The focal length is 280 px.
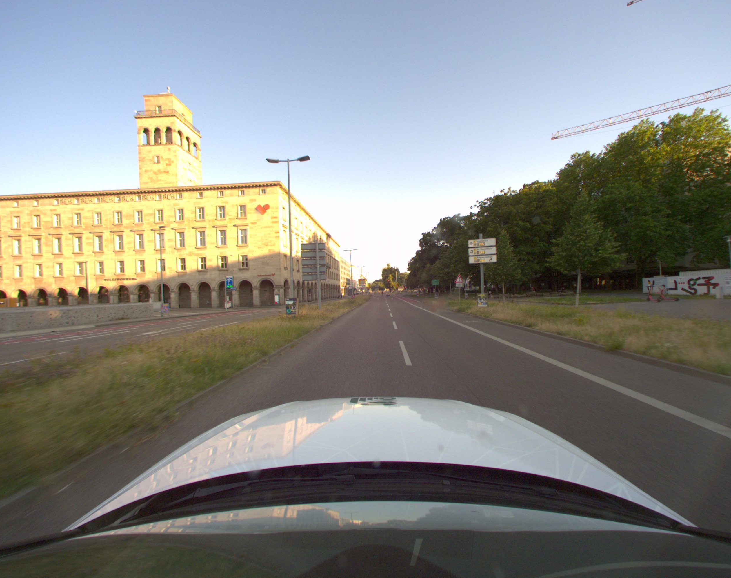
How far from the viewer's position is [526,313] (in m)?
13.5

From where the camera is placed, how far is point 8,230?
49005 millimetres

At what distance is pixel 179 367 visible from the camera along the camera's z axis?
15.2ft

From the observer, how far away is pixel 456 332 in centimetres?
1074

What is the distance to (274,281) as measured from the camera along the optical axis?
1825 inches

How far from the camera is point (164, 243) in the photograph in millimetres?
47379

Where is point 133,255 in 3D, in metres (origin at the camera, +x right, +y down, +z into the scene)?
(-38.87, -5.53, 47.73)

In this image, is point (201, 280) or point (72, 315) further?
point (201, 280)

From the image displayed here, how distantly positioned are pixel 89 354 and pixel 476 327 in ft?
39.6

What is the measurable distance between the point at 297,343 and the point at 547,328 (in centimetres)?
865

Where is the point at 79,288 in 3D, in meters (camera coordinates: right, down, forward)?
(-48.79, -0.05, 48.64)

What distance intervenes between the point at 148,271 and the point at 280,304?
23.2 meters

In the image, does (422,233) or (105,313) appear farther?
(422,233)

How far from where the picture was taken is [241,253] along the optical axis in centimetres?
4676

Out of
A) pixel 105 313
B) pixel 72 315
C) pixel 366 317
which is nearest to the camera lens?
pixel 366 317

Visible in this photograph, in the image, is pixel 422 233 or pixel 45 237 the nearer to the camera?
pixel 45 237

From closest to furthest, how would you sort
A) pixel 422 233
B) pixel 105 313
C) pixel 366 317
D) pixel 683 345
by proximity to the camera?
pixel 683 345 < pixel 366 317 < pixel 105 313 < pixel 422 233

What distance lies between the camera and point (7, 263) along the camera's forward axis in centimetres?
4905

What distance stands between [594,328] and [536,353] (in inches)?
133

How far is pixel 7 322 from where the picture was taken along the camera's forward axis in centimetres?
1876

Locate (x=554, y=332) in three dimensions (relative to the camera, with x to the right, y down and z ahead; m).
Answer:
(6.26, 1.43, 9.19)

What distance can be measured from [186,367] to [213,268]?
47865mm

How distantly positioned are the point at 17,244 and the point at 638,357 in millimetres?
79195
